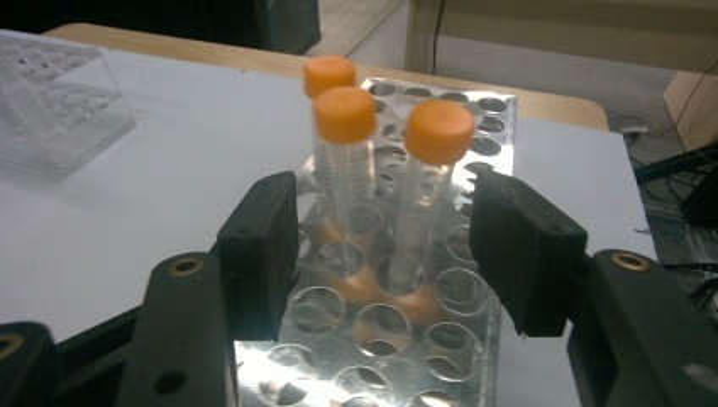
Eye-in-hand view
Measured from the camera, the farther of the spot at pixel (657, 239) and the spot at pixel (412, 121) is the spot at pixel (657, 239).
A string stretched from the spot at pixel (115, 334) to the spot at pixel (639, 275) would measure 3.7 in.
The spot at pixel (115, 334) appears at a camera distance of 2.6 in.
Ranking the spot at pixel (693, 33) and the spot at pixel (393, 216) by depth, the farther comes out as the spot at pixel (693, 33).
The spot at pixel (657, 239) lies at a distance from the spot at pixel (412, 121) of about 56.4 in.
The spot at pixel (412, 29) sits 58.2 in from the camera.
